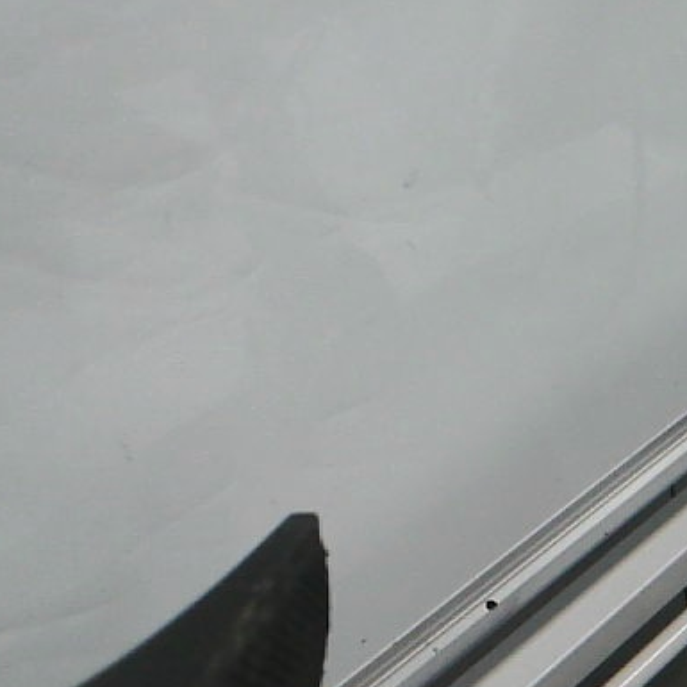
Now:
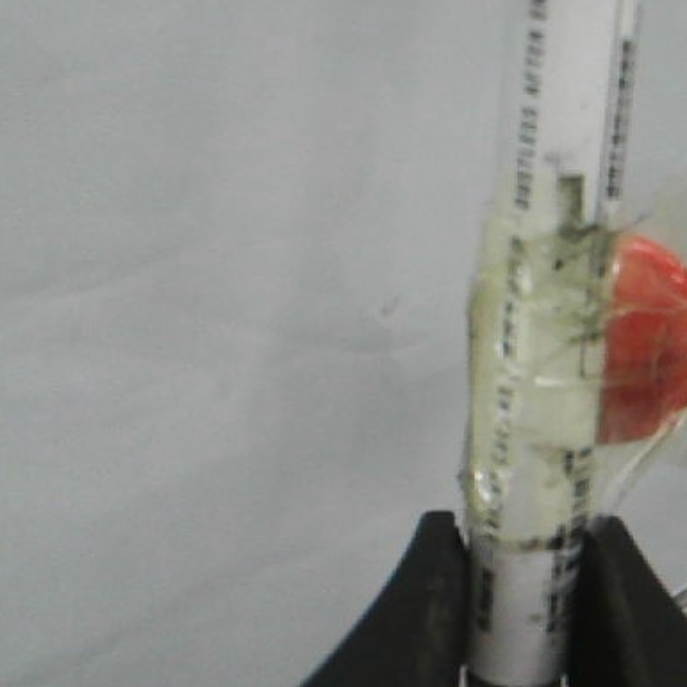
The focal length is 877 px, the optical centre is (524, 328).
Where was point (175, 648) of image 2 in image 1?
[280, 484]
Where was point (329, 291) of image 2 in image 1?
[365, 177]
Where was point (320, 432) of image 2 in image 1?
[371, 297]
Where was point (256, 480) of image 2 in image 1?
[326, 340]
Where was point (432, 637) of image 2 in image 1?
on the gripper
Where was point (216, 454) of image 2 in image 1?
[294, 319]
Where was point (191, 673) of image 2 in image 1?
[294, 504]
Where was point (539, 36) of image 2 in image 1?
out of view
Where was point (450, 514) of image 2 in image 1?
on the gripper
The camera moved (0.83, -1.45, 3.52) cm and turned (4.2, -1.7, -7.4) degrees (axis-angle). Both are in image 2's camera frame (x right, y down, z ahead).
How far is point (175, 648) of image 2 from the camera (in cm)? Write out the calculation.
Match in image 1: (280, 484)
Lens distortion: small
Corrected for the turn = (280, 484) rotated by (-4.2, 1.7, 7.4) degrees = (282, 518)
Shift in y = 518 - 648 = -130 px
Pixels from centre = 518 - 328 = 190 px
Depth = (focal length * move down - pixels from centre * move ahead) / shift = (877 * (-1.45) - 190 * 3.52) / (-130) = (-1271.65 - 668.8) / (-130) = -1940.45 / (-130) = 14.9 cm
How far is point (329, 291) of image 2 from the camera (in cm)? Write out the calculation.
Match in image 1: (365, 177)
Lens distortion: small
Corrected for the turn = (365, 177) rotated by (-4.2, 1.7, 7.4) degrees = (410, 226)
Shift in x = 410 - 329 = 81 px
Pixels from centre = 410 - 524 = -114 px
Depth = (focal length * move right - pixels from centre * move ahead) / shift = (877 * 0.83 - (-114) * 3.52) / 81 = (727.91 - (-401.28)) / 81 = 1129.19 / 81 = 13.9 cm
